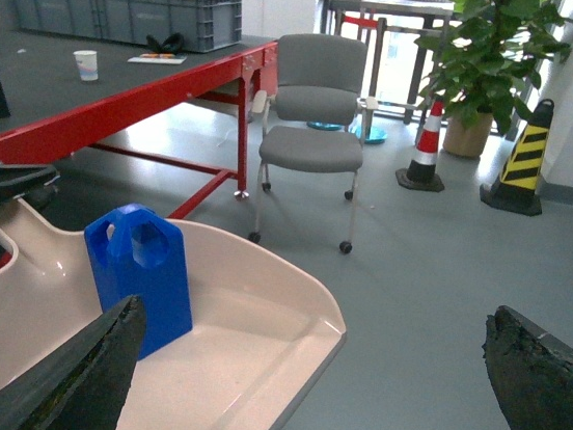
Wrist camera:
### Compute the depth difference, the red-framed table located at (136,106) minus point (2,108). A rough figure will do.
30 cm

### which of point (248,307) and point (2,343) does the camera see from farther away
Point (248,307)

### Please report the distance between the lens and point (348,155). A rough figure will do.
188 cm

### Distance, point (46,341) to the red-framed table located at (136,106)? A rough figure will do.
119 cm

